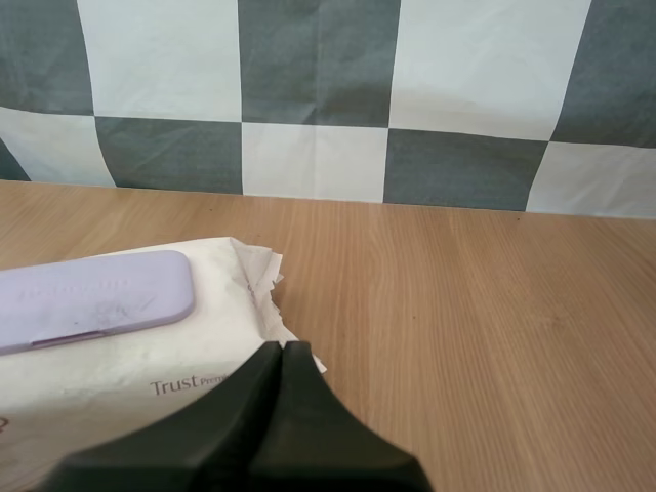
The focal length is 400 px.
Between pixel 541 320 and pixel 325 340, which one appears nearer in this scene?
pixel 325 340

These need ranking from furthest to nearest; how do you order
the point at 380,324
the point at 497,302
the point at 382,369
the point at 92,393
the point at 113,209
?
the point at 113,209, the point at 497,302, the point at 380,324, the point at 382,369, the point at 92,393

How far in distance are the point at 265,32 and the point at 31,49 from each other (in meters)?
0.236

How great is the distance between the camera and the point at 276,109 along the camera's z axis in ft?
1.341

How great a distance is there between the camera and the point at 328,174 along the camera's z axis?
0.429m

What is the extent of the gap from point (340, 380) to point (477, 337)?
104mm

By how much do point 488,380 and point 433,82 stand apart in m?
0.273

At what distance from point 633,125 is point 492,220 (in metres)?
0.148

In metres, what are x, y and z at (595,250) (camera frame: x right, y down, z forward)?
(0.250, 0.001, 0.371)

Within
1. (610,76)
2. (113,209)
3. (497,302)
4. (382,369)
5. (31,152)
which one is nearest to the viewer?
(382,369)

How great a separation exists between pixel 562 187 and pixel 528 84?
114 mm

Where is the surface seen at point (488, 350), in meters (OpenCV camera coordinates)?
(0.108, 0.068, 0.271)

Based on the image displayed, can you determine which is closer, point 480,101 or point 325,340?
point 325,340

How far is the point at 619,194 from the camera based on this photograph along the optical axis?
404mm

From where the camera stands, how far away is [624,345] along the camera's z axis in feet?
0.907

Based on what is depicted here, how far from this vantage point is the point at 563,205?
41.9 cm

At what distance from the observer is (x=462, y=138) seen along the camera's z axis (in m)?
0.396

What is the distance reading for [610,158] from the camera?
0.383 meters

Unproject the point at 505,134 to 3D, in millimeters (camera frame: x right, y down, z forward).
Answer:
(172, -113, 386)

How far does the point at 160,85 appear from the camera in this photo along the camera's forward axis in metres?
0.404

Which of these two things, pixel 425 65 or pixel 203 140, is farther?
pixel 203 140

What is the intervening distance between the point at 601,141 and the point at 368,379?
324mm

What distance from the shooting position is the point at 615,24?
327 mm
